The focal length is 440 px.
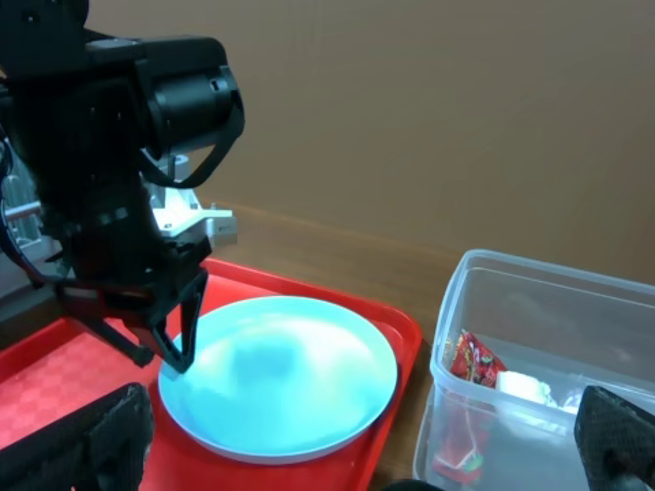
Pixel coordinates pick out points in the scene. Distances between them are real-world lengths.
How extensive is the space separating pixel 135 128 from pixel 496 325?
32.9 centimetres

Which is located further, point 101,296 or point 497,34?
point 497,34

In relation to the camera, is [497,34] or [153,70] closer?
[153,70]

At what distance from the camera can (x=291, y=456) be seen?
0.939 feet

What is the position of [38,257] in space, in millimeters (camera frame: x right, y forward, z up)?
(-276, 447, -11)

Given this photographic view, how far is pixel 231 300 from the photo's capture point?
18.60 inches

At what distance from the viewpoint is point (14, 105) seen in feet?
0.731

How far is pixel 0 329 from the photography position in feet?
1.362

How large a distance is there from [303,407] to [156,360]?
13.2cm

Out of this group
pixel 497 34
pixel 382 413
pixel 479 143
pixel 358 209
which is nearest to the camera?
pixel 382 413

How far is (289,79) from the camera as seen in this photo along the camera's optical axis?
1.985ft

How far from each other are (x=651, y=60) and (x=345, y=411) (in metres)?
0.460

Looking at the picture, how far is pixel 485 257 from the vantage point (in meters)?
0.367

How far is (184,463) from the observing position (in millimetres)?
295

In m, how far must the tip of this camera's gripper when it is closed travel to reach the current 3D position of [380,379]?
0.273

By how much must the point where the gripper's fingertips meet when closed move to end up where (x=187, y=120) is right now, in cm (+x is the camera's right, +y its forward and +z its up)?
(-8.4, 15.6, 10.3)

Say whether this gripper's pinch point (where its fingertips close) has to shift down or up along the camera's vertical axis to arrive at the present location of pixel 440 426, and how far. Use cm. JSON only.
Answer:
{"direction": "down", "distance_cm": 7.2}

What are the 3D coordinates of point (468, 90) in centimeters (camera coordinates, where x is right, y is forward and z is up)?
(16.9, 51.3, 18.4)

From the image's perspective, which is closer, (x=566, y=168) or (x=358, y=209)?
(x=566, y=168)

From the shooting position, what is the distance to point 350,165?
617 mm

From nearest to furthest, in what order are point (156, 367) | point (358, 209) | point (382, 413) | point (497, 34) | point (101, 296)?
point (101, 296) < point (382, 413) < point (156, 367) < point (497, 34) < point (358, 209)

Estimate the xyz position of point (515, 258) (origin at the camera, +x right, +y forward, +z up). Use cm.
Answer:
(16.2, 36.8, -1.1)

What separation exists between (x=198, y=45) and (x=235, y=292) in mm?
282

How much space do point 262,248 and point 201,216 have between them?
24.7 centimetres

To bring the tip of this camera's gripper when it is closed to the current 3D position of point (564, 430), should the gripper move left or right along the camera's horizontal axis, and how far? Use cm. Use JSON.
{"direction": "right", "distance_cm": 10.9}

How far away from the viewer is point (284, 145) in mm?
647

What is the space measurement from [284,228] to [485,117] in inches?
12.33
